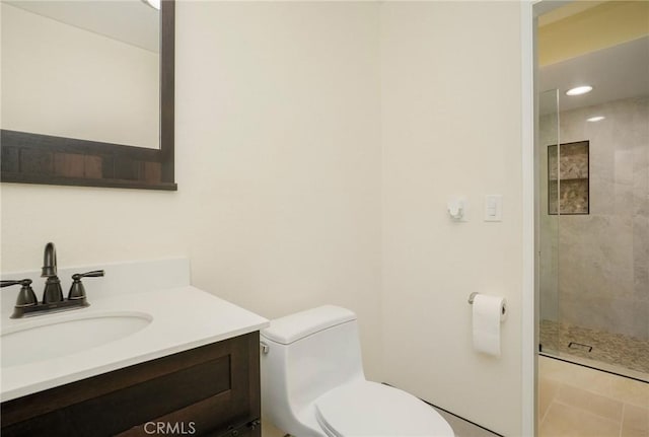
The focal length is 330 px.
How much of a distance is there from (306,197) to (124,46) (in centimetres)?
93

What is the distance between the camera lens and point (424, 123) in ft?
6.08

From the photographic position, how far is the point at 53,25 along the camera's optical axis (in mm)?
1004

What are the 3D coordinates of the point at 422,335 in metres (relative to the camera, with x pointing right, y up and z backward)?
(0.56, -0.67, -1.89)

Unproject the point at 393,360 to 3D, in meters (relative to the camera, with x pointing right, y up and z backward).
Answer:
(0.43, -0.87, -2.02)

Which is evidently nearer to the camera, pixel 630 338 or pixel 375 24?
pixel 375 24

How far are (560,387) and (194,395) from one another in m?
2.44

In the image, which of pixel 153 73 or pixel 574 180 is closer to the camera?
pixel 153 73

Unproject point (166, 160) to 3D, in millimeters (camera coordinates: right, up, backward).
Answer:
(-573, 210, -1193)

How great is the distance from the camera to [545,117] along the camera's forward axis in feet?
7.33

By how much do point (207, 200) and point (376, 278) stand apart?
1155mm

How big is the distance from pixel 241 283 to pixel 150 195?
0.51m

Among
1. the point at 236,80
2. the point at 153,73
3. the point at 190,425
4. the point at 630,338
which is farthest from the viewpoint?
the point at 630,338

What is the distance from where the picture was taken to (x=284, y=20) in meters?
1.55

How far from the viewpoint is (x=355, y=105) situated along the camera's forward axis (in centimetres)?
189

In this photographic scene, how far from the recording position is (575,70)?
2.32 m

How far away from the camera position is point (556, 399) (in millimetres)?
2029

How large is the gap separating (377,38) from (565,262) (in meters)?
2.82

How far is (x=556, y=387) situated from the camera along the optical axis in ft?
7.11

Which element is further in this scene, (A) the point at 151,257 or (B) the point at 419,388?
(B) the point at 419,388

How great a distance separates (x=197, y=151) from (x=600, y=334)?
145 inches

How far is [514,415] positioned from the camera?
5.15 ft

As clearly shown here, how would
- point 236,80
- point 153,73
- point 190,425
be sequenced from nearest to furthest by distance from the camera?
1. point 190,425
2. point 153,73
3. point 236,80
